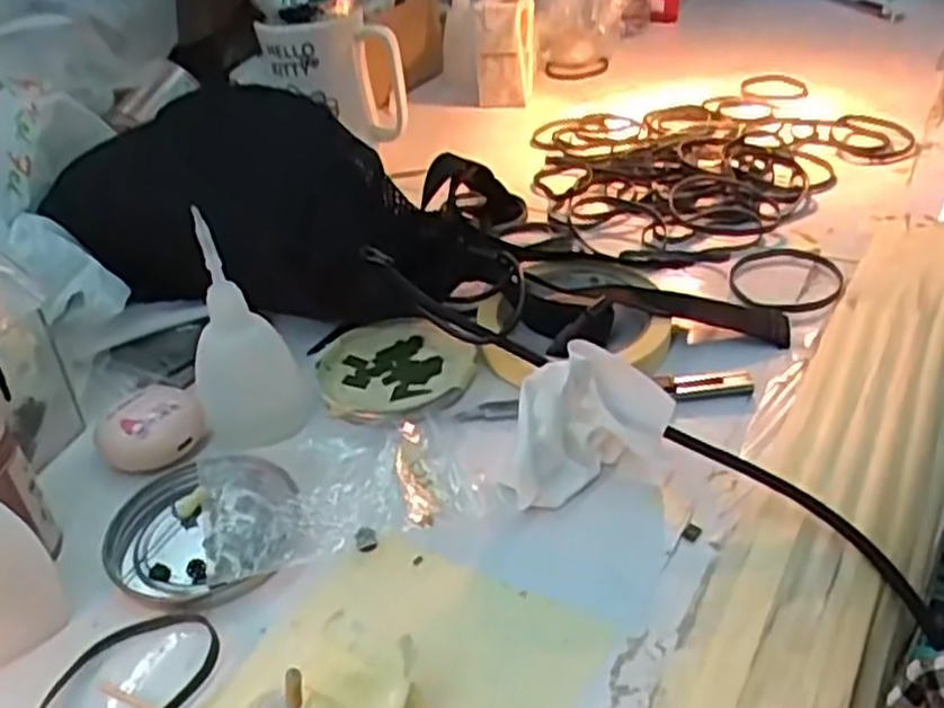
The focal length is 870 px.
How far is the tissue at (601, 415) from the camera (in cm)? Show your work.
Edge pixels: (571, 340), (571, 497)
Physical size ≈ 6.6 cm
Size in the image = 497 − 340 = 157 px
Depth = focal length × physical size ÷ size in the image = 870 × 6.6 ÷ 157 = 36.6 cm
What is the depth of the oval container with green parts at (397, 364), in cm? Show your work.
Edge pixels: (316, 378), (476, 356)
Physical size ≈ 8.3 cm
Size in the image = √((476 − 316)² + (378 − 356)²) = 162 px
Depth = focal length × physical size ÷ size in the image = 870 × 8.3 ÷ 162 = 44.6 cm
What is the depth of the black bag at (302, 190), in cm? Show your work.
Edge pixels: (39, 214), (508, 266)
Physical size ≈ 26.5 cm
Size in the image = √((508 − 39)² + (266 − 214)²) = 472 px
Depth = focal length × physical size ÷ size in the image = 870 × 26.5 ÷ 472 = 48.8 cm
